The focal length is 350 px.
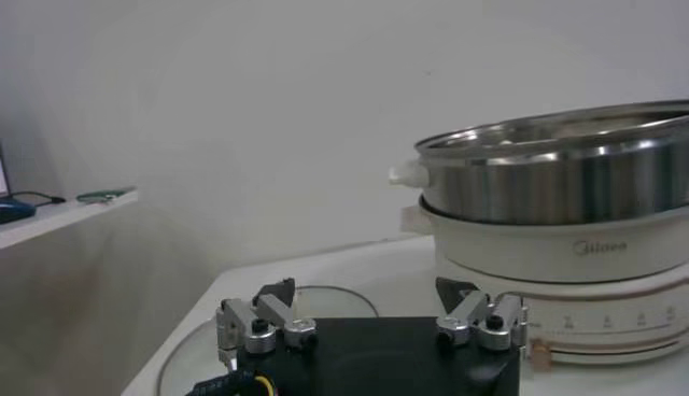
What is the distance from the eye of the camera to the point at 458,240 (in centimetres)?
37.2

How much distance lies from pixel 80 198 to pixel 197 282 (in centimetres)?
30.9

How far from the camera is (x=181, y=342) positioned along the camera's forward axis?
0.496 m

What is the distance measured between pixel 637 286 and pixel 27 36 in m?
1.015

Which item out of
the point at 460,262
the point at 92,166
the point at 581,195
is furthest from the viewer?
the point at 92,166

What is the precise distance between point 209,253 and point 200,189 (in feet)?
0.468

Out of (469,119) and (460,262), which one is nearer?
(460,262)

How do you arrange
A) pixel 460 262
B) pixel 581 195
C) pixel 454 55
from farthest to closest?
pixel 454 55 → pixel 460 262 → pixel 581 195

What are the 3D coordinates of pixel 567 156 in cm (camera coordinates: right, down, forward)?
(17.5, -3.6, 27.9)

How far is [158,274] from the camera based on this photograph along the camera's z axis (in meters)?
0.790

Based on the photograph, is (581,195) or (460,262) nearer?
(581,195)

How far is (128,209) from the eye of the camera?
754 millimetres

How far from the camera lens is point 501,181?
1.025ft

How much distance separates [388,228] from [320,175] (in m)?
0.183

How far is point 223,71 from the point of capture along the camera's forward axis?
2.244 feet

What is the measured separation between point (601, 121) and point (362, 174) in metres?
0.409

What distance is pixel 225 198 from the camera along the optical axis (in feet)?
2.446

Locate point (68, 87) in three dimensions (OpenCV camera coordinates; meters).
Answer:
(-0.555, -0.225, 0.694)

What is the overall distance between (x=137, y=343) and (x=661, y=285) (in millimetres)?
972

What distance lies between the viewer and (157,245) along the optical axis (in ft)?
2.535

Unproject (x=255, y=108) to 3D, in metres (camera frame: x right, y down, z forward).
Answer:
(-0.183, -0.185, 0.700)

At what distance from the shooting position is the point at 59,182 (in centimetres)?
74.0

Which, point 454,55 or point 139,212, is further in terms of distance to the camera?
point 139,212
